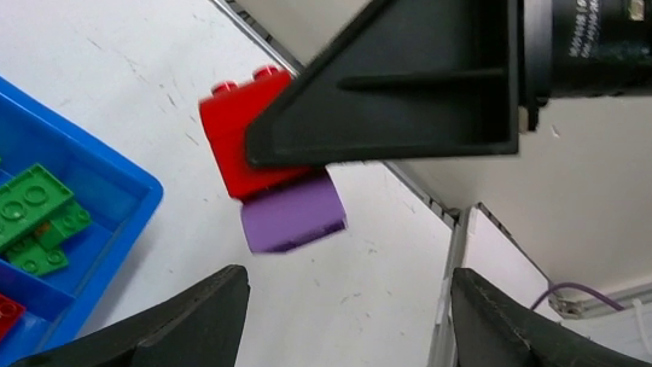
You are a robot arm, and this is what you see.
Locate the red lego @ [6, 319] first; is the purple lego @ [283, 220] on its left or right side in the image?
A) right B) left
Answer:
A) right
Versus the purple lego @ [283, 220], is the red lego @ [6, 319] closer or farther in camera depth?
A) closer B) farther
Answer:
B) farther
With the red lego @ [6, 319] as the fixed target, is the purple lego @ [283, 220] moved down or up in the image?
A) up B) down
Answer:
B) down
